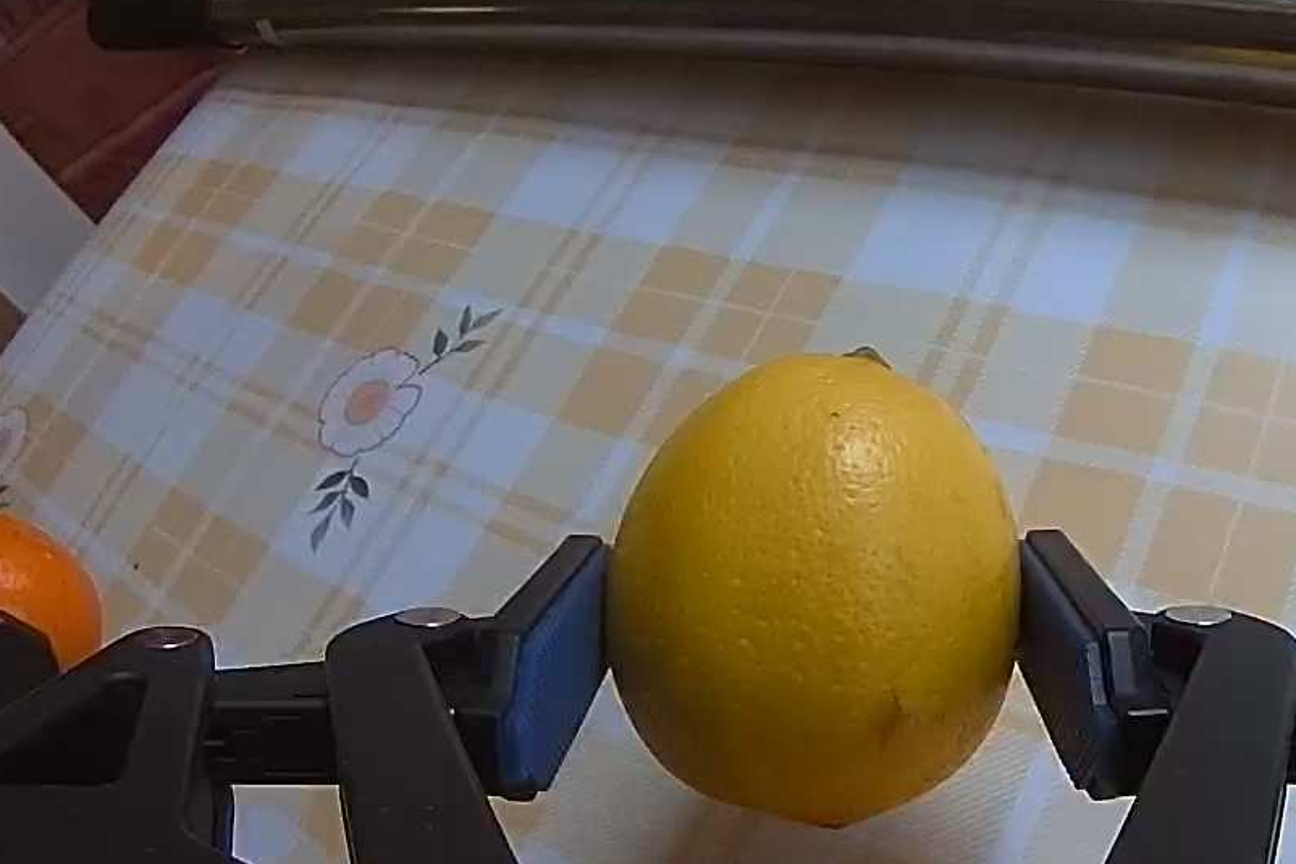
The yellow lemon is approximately 4.5 centimetres in width.
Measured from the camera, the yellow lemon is 12.1 centimetres away.
